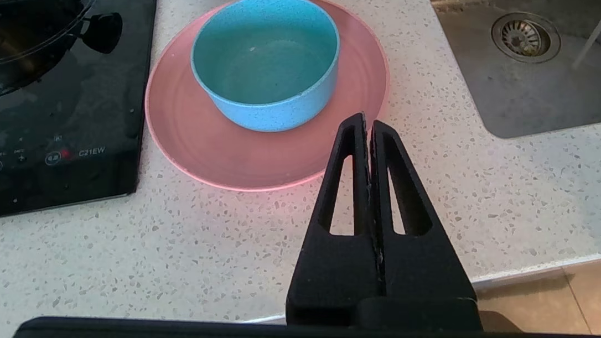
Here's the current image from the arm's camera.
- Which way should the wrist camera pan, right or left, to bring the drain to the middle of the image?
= right
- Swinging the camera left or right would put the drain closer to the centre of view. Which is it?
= right
